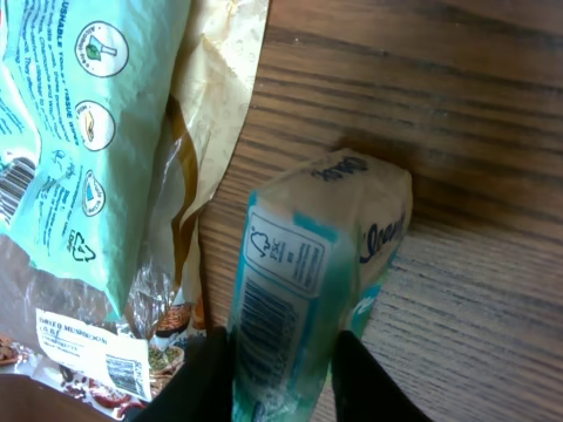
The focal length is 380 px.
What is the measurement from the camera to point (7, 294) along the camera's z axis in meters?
0.162

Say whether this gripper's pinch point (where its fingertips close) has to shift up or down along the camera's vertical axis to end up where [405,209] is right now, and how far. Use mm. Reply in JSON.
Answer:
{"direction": "up", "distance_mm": 35}

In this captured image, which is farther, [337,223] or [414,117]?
[414,117]

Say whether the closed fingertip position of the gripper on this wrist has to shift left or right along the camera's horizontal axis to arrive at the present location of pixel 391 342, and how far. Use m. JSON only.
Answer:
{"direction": "right", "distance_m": 0.035}

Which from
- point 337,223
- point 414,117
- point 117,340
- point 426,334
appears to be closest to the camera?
point 337,223

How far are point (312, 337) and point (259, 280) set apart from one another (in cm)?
1.5

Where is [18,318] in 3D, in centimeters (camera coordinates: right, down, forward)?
(-11.0, 4.5, 16.2)

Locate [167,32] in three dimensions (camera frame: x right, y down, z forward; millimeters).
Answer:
(-31, -48, 102)

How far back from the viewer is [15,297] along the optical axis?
159 millimetres

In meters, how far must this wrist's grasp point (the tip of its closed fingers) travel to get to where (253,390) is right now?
0.014

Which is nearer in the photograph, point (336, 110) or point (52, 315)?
point (336, 110)

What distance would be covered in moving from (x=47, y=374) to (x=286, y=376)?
0.515 feet

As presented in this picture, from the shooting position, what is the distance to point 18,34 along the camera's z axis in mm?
103

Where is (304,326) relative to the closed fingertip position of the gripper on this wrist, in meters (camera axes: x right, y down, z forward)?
(0.002, -0.011, -0.019)

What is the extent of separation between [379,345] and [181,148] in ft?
0.313

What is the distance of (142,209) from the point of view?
11.9cm

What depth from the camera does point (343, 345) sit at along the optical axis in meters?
0.081

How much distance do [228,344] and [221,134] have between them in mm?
69

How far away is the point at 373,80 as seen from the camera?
0.106m

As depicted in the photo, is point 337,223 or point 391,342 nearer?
point 337,223

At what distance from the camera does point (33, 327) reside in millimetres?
159

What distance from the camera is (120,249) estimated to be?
0.375 feet

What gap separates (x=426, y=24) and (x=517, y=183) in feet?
0.157

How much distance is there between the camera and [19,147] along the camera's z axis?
0.434ft

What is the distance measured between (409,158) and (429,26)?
0.114ft

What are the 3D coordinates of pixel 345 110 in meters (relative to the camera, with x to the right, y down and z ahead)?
(0.019, -0.030, 0.112)

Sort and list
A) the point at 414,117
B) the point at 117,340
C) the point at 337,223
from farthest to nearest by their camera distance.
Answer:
the point at 117,340, the point at 414,117, the point at 337,223
